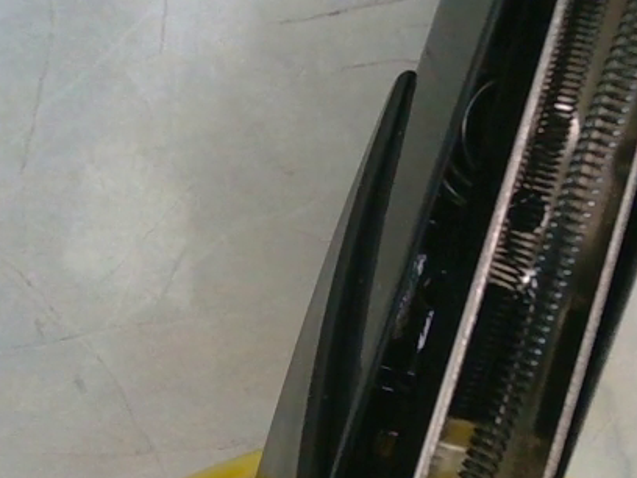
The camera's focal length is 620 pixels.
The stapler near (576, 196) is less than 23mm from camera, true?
Nope
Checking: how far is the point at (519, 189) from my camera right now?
~5.4cm
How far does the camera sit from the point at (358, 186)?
~9.3cm
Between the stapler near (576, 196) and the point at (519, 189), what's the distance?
~0.5cm
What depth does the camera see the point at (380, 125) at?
~9.4cm
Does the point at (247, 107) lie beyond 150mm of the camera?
Nope
